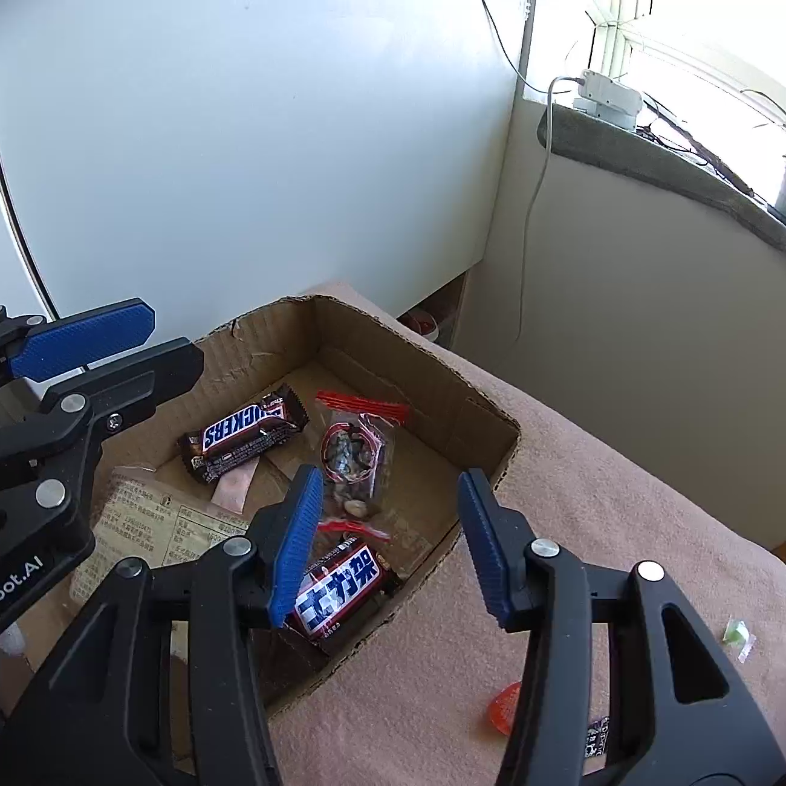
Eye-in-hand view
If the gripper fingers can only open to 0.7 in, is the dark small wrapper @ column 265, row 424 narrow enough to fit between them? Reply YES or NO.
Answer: NO
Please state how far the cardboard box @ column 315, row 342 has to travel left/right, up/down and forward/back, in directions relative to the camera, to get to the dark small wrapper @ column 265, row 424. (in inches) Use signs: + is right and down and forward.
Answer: [-0.8, 2.1, -2.1]
